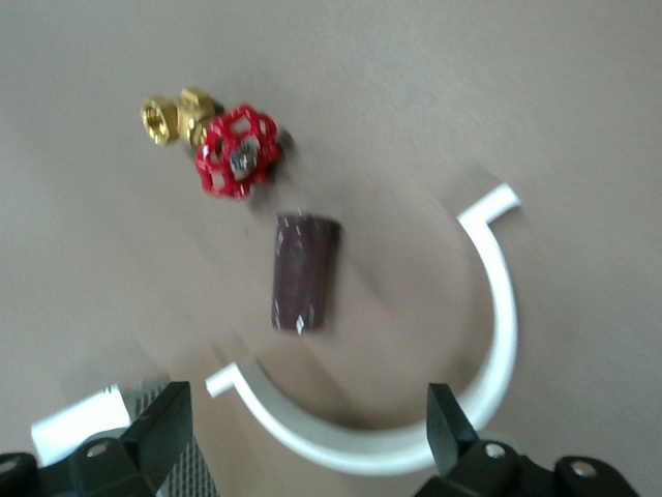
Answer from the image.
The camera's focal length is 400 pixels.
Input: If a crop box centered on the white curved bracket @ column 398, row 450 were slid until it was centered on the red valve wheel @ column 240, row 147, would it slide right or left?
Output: Left.
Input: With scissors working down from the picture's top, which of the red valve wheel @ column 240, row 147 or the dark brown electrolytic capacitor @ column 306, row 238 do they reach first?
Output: The red valve wheel.
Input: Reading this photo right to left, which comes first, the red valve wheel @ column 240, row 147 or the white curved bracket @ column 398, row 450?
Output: The white curved bracket.
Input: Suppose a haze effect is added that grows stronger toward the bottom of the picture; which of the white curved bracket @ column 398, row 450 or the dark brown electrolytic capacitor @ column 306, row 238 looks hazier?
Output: The white curved bracket.
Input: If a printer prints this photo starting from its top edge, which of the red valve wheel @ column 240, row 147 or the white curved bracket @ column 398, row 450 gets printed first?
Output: The red valve wheel.
